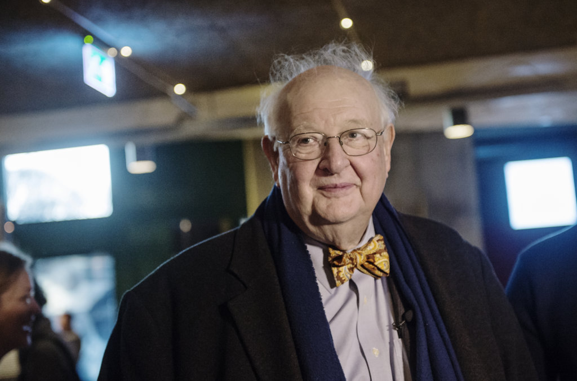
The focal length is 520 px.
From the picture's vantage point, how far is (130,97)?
16.0 feet

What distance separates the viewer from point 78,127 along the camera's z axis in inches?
130

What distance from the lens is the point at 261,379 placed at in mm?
1428

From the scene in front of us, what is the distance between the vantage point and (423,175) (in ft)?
24.7

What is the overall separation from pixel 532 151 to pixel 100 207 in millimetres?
7180

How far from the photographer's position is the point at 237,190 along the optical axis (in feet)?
24.7

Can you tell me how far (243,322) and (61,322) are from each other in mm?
1216

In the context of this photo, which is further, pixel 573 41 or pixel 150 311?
pixel 573 41

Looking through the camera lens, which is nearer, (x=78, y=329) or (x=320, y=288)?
(x=320, y=288)

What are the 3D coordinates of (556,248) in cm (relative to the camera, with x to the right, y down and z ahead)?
(93, 20, 181)

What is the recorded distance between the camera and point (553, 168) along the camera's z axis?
8.75 meters

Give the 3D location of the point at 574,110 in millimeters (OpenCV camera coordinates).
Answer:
(3776, -1053, 6926)

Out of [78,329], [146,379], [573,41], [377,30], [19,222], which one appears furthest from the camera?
[573,41]

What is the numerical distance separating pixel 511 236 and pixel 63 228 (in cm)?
738

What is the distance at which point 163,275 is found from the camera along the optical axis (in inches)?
64.2

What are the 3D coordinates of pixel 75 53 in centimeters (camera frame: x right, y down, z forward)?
(-90, -58, 222)

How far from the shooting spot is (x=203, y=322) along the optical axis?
1.53 metres

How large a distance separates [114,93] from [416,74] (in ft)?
11.2

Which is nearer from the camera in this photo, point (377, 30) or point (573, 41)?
point (377, 30)

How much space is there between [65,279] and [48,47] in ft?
18.4

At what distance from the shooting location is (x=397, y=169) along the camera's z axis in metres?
7.25

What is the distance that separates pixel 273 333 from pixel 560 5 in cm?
382

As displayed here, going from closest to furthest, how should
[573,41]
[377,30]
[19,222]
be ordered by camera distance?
[19,222]
[377,30]
[573,41]
